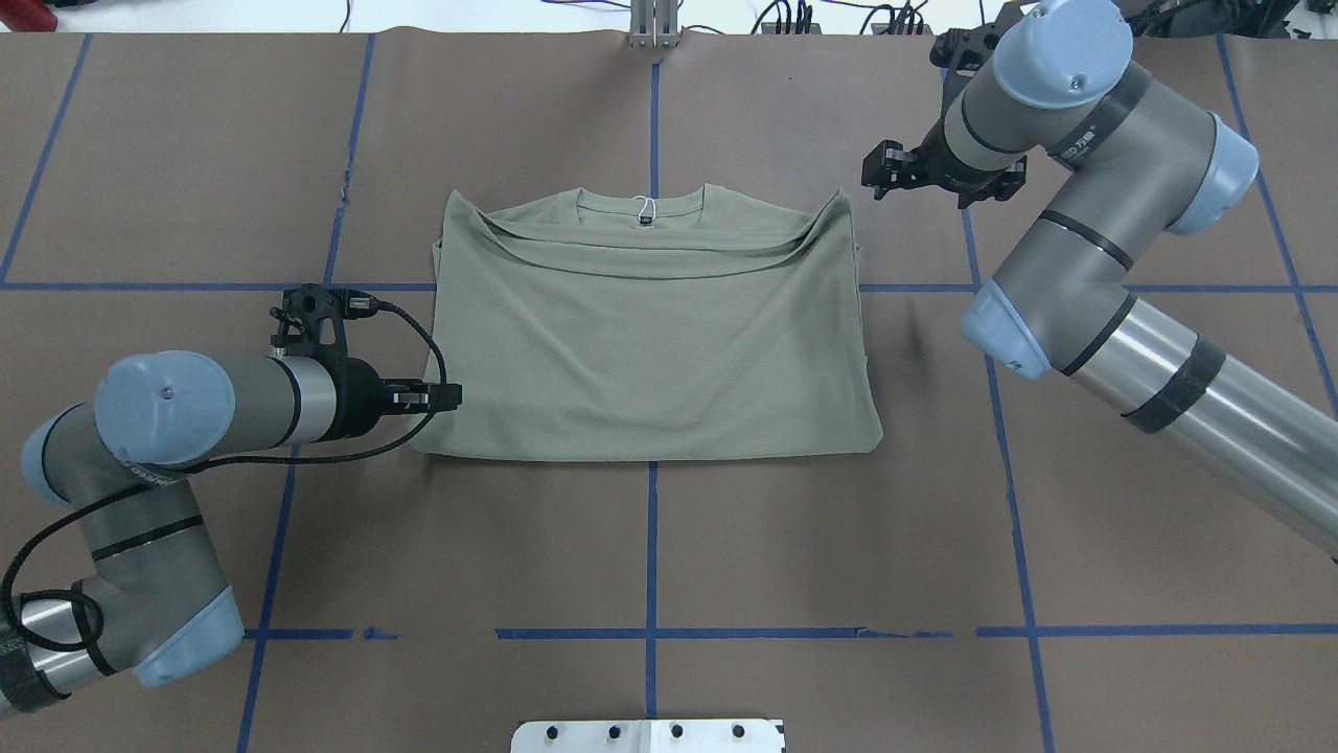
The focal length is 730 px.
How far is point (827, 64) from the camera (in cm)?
102.7
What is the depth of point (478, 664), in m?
0.742
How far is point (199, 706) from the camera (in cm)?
73.0
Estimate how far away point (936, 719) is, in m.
0.734
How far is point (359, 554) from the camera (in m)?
0.784
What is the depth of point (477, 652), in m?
0.749
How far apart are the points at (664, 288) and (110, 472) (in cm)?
56.5
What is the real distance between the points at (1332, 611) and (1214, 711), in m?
0.182
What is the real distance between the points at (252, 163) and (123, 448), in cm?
59.8
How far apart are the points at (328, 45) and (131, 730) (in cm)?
87.0
